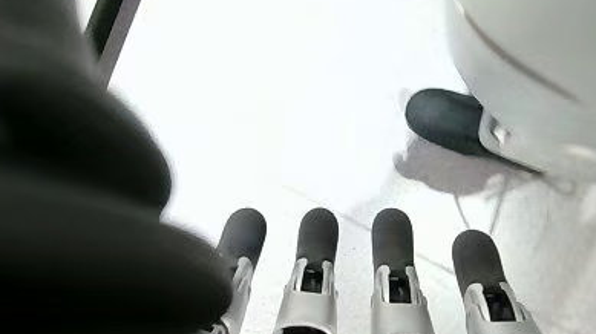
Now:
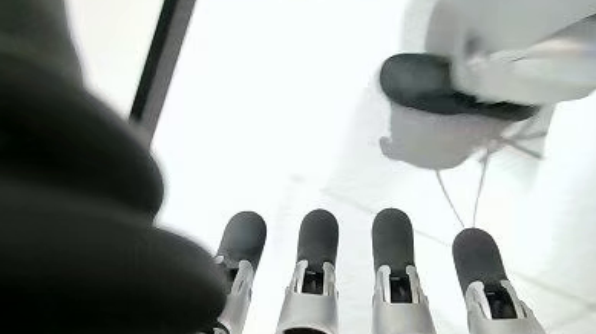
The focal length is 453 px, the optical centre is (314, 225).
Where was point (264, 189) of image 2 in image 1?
[189, 171]
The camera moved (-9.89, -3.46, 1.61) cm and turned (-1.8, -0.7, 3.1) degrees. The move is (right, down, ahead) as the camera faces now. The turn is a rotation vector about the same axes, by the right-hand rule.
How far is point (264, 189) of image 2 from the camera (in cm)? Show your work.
Same point in image 1: (189, 171)
Lens distortion: small
With the camera's turn undone = (189, 171) rotated by (1.8, 0.7, -3.1) degrees = (191, 163)
Shift in x = 191 - 264 = -73 px
Pixels from centre = 191 - 314 = -123 px
Depth = (focal length * move right - pixels from centre * move ahead) / shift = (453 * (-9.89) - (-123) * 1.61) / (-73) = (-4480.17 - (-198.03)) / (-73) = -4282.14 / (-73) = 58.7 cm
